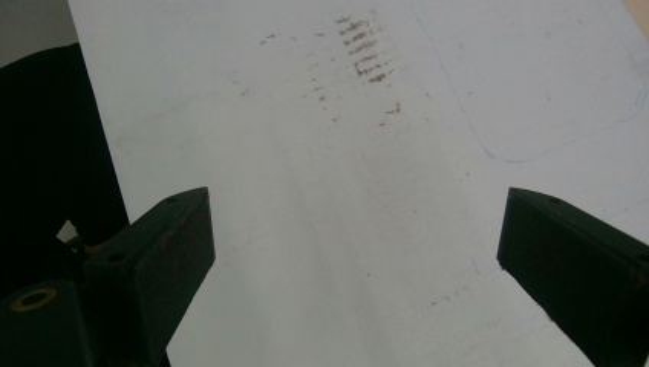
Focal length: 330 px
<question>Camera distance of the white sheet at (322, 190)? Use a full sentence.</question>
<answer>Relative to the camera, the white sheet at (322, 190) sits at a depth of 28.0 cm.</answer>
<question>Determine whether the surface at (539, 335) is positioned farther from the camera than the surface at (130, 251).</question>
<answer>yes</answer>
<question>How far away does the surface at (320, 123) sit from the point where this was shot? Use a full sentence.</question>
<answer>The surface at (320, 123) is at a depth of 29.1 cm.</answer>
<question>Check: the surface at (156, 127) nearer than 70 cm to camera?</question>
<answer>yes</answer>
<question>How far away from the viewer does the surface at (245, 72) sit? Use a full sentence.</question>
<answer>The estimated depth of the surface at (245, 72) from the camera is 29.7 cm.</answer>
